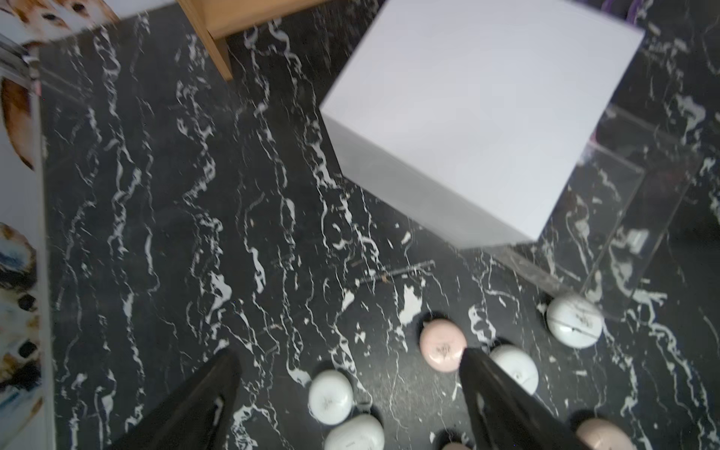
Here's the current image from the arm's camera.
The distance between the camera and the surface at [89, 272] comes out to 338 mm.
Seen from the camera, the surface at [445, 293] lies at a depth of 296 mm.
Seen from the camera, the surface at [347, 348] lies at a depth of 297 mm.
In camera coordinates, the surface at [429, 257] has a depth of 303 mm.
